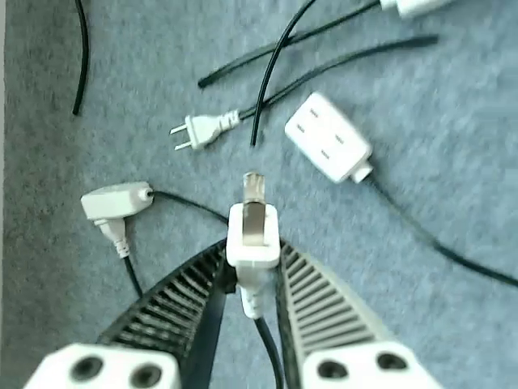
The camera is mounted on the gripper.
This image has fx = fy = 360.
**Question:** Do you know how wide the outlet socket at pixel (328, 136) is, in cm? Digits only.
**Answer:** 3.2

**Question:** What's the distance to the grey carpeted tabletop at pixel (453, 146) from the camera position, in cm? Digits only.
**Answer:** 20.8

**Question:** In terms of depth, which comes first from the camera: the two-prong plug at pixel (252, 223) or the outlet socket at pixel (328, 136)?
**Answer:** two-prong plug

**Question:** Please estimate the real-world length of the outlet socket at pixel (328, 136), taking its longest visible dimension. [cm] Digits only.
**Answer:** 5.9

